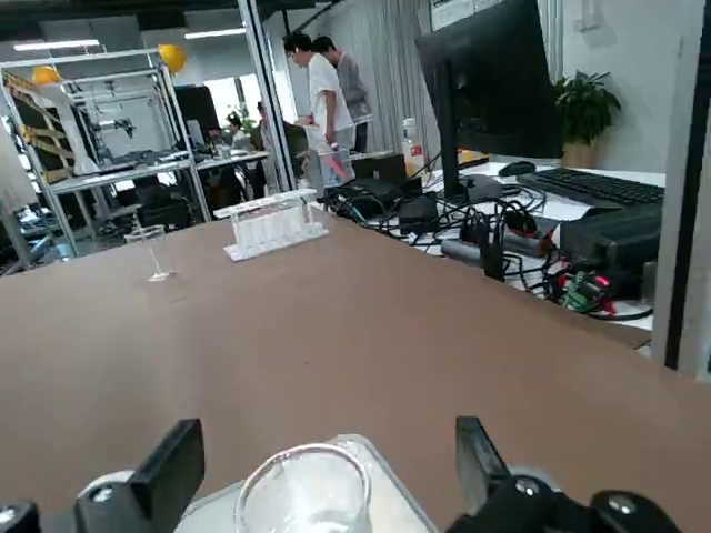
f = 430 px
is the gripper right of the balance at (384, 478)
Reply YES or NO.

NO

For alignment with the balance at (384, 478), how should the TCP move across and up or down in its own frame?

right 26 mm / down 93 mm

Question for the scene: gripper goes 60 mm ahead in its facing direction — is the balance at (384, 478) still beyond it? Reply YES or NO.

YES

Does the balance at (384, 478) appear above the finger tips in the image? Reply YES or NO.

NO

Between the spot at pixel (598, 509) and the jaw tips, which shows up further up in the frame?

the jaw tips

